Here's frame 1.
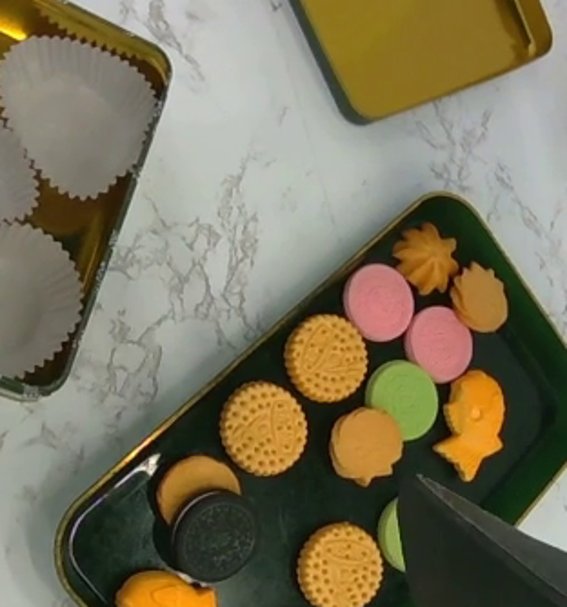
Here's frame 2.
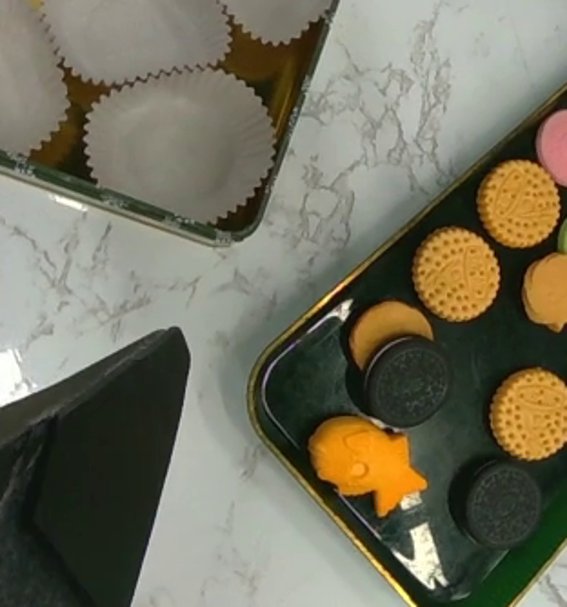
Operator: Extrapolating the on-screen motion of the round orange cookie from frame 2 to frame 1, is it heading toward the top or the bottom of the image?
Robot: The bottom.
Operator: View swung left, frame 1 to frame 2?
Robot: Yes.
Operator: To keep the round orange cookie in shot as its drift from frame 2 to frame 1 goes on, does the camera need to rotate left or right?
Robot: Left.
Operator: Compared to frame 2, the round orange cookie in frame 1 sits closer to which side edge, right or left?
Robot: Left.
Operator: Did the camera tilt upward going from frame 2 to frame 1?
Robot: Yes.
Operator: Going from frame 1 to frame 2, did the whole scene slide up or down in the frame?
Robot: Up.
